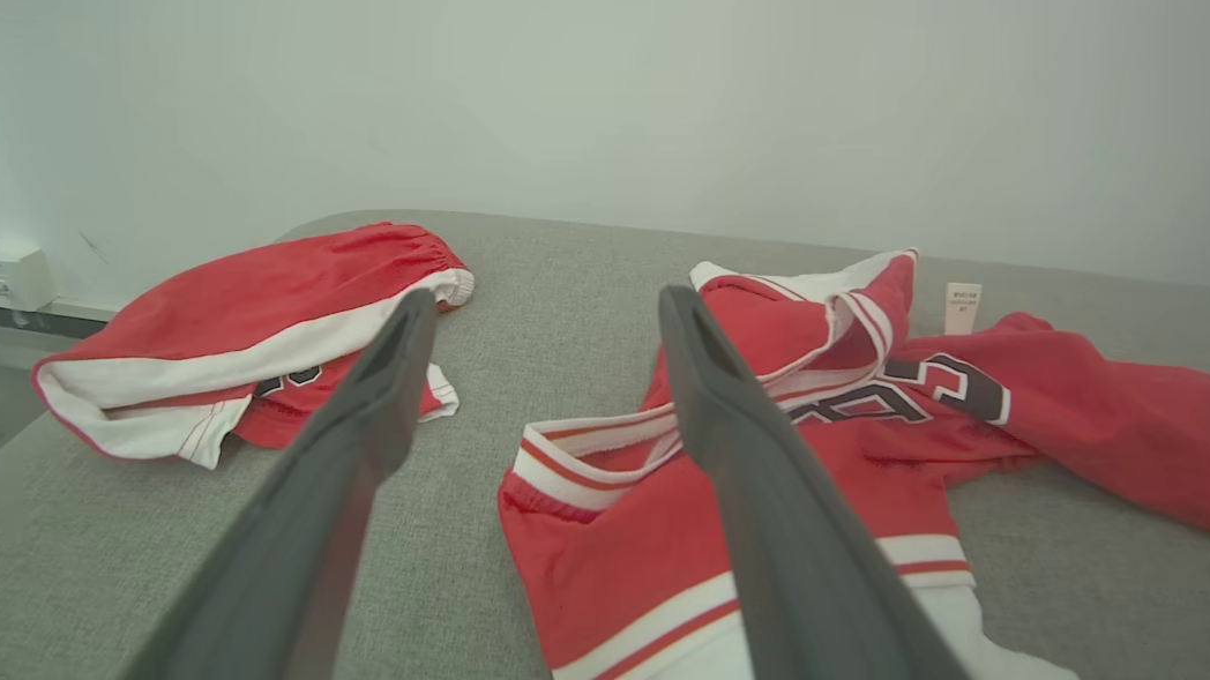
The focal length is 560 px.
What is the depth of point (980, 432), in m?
0.24
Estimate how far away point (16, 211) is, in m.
0.79
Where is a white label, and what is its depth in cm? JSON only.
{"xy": [963, 294], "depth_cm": 32.7}
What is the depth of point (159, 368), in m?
0.25
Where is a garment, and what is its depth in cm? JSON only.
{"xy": [224, 355], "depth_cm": 27.0}
